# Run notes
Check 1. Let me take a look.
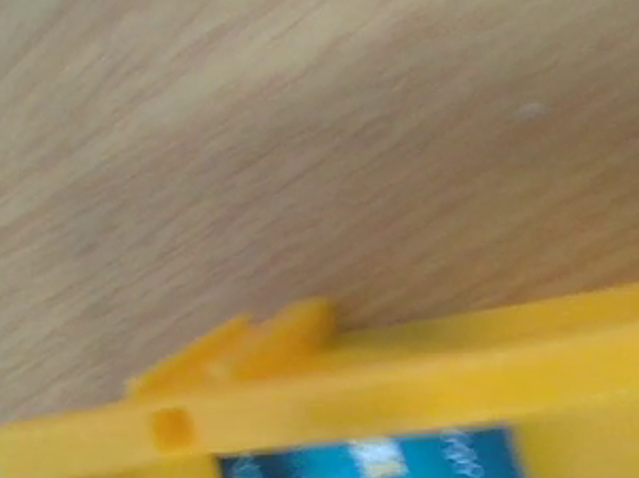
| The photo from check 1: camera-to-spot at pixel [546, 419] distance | 7 in |
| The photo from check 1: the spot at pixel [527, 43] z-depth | 7 in |
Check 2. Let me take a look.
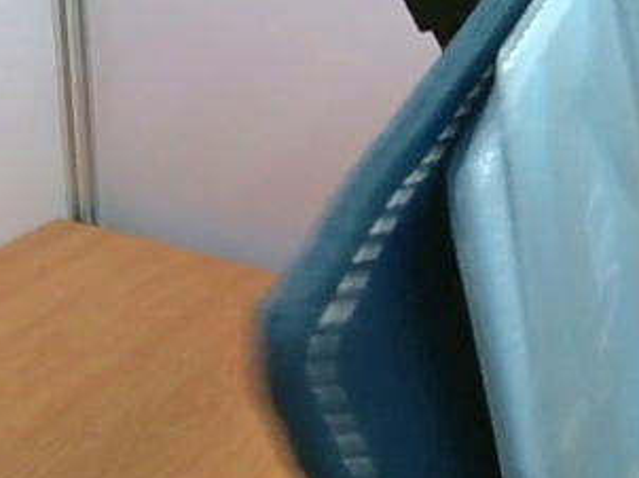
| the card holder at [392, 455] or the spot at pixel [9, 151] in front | the card holder at [392, 455] |
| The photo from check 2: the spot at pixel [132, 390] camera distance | 28 in |
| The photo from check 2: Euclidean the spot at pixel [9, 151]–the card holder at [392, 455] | 37 in |
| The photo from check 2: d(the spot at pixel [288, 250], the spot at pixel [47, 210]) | 12 in |
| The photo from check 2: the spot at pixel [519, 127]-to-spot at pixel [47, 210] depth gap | 37 in |
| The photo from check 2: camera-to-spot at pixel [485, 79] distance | 3 in |
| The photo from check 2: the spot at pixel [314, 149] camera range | 36 in |
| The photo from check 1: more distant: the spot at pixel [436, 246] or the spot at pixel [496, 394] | the spot at pixel [436, 246] |
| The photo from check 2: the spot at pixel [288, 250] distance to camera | 38 in |
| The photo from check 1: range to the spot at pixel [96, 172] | 8 in |
